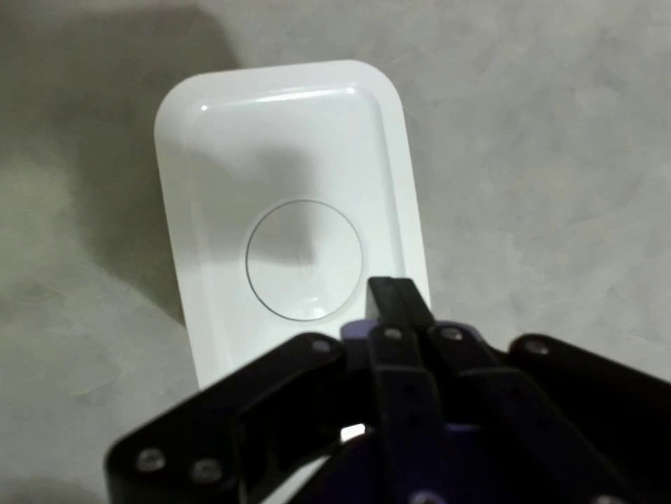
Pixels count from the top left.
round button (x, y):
(x=303, y=259)
